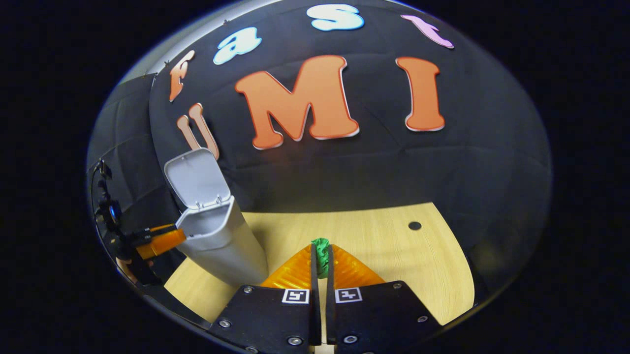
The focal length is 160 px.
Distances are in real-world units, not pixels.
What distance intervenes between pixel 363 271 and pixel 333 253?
1.47 inches

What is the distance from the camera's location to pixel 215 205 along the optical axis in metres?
0.429

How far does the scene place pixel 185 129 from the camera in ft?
1.689

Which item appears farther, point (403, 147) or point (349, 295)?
point (403, 147)

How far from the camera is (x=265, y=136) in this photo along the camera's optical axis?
0.491 m

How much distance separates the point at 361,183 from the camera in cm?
53.1

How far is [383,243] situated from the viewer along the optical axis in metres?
0.484

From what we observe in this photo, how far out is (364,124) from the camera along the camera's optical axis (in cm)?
41.5

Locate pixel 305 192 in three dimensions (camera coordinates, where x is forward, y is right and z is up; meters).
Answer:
(0.605, -0.037, -0.043)

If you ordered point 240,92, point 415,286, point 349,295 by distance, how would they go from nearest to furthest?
point 349,295 → point 415,286 → point 240,92

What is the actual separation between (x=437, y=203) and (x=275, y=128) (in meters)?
0.695

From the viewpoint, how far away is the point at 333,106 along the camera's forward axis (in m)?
0.400

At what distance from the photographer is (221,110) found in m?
0.441

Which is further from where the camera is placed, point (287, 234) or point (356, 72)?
point (287, 234)

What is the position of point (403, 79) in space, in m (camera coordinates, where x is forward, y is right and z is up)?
(0.302, 0.250, 0.333)

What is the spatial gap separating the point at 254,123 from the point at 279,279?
0.515 metres

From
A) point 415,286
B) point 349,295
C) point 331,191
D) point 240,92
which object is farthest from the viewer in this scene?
point 331,191

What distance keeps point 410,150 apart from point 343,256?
452mm

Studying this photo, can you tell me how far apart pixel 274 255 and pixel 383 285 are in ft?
1.914

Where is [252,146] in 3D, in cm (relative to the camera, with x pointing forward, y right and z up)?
(52.1, -22.4, 14.6)

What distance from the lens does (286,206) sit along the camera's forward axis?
2.197ft

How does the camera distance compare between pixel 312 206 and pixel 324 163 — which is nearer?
pixel 324 163

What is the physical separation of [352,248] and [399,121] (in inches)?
19.48
